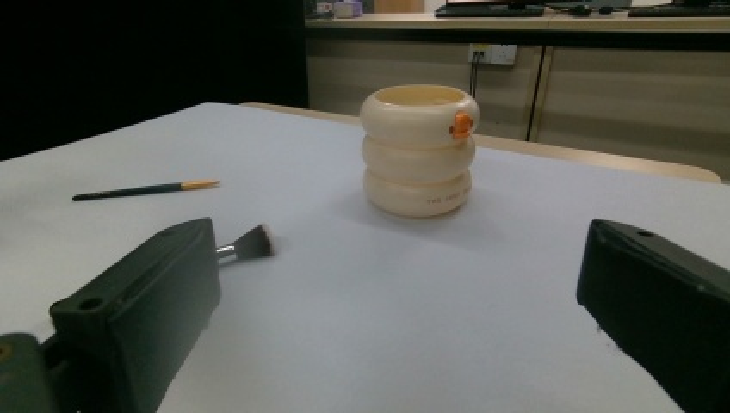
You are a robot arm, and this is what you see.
What depth would a depth sensor at the camera report for the point at (699, 85)?
Somewhere near 1.184 metres.
Identify whichever of the point at (31, 324) and the point at (612, 150) lies farther from the camera.
Probably the point at (612, 150).
Is the point at (572, 23) farther from the camera than the point at (238, 339), or is it the other way around?
The point at (572, 23), by depth.
Judging by depth only, is the point at (427, 341) nearer to the viewer than the point at (262, 267)?
Yep
how far is the point at (31, 324) from the point at (427, 341) in real life
Best guess: 0.253 metres.
The point at (238, 339) from the point at (699, 85), distance?
Best guess: 1.564 metres.
